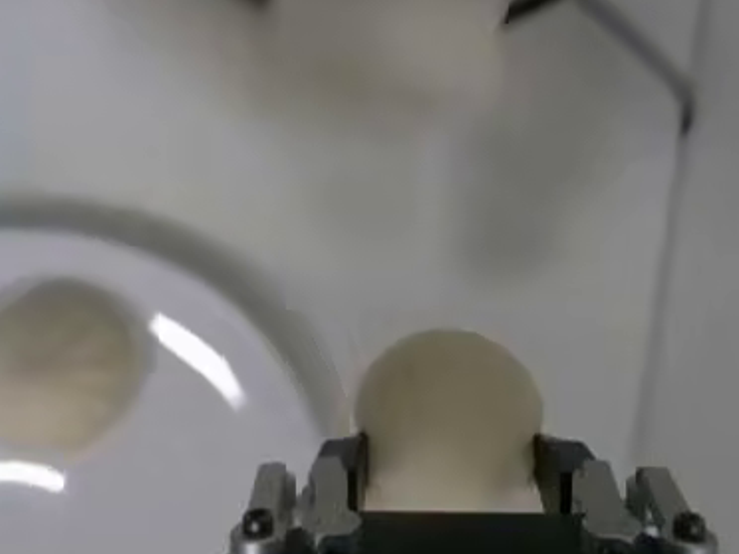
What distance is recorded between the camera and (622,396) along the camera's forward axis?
1.553 feet

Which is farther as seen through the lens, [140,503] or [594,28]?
[594,28]

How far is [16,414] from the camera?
374 millimetres

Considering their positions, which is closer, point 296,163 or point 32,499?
point 32,499

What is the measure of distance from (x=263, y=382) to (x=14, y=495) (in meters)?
0.148

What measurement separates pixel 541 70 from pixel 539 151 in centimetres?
6.4

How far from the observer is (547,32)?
50.0 cm

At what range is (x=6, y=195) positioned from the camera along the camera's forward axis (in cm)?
39.3

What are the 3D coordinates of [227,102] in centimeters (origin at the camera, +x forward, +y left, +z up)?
(43.3, 9.1, 11.3)

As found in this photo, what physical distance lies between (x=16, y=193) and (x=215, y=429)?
18.0cm

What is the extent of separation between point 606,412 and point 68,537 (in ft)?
1.192

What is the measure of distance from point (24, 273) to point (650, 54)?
0.487 m

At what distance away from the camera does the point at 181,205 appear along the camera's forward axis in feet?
1.368

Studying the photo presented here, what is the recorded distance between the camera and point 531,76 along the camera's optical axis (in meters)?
0.492

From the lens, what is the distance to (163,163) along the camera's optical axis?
16.43 inches

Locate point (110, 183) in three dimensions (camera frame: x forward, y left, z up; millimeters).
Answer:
(408, 156, 56)

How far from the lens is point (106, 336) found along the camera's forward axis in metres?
0.387

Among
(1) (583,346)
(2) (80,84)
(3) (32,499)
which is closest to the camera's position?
(3) (32,499)

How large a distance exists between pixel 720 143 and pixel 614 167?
0.077 m

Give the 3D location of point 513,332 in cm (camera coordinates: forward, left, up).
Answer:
(46.4, -10.5, -4.0)

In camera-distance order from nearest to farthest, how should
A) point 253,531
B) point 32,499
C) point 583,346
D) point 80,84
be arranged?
point 253,531 → point 32,499 → point 80,84 → point 583,346

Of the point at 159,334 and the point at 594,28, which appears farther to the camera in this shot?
the point at 594,28

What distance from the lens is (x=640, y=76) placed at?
1.709 ft
